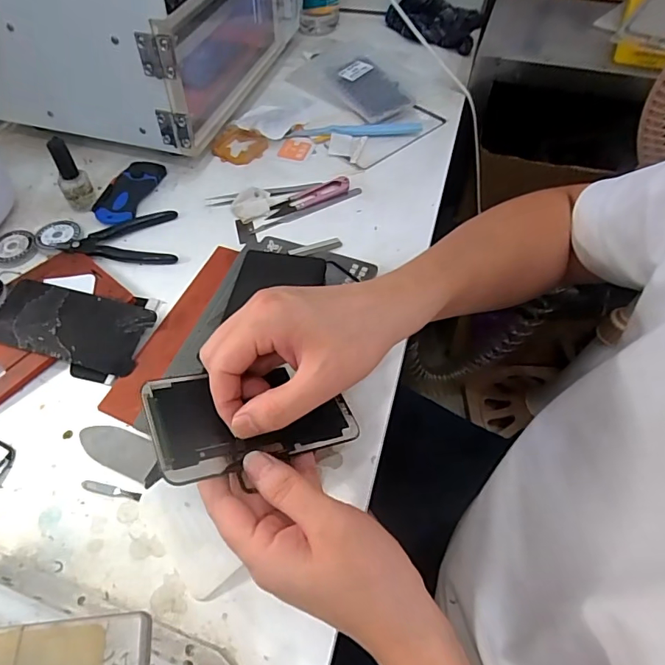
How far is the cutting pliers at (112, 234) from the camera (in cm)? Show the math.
Edge pixels: (67, 250), (176, 212)
Real size across the line of sight ≈ 11.9 cm
Size in pixels = √((176 - 67)² + (250 - 212)²) = 115 px
Focal length ≈ 460 px
Depth = focal length × real size / size in pixels = 460 × 11.9 / 115 = 47.6 cm
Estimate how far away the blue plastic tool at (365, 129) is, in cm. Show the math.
Edge pixels: (291, 135), (424, 128)
Real size across the line of sight ≈ 16.6 cm
Size in pixels = √((424 - 291)² + (135 - 128)²) = 133 px
Depth = focal length × real size / size in pixels = 460 × 16.6 / 133 = 57.4 cm
